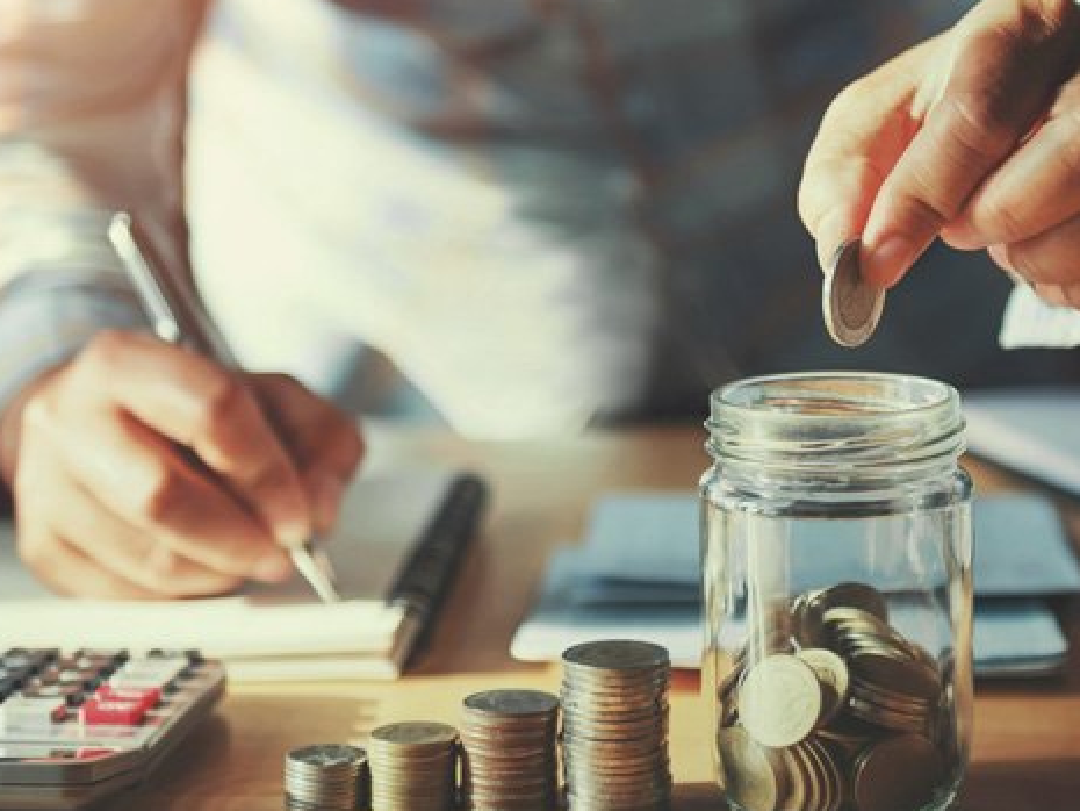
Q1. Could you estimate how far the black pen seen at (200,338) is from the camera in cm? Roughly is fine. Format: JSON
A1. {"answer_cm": 75}

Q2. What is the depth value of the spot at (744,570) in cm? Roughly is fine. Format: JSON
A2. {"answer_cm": 59}

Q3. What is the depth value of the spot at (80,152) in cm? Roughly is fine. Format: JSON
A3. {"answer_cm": 91}

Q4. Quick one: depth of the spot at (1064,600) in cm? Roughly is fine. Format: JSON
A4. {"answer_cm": 71}

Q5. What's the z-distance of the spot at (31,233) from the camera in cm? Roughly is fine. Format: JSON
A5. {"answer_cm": 85}

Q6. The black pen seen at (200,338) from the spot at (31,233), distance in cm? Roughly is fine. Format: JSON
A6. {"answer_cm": 13}

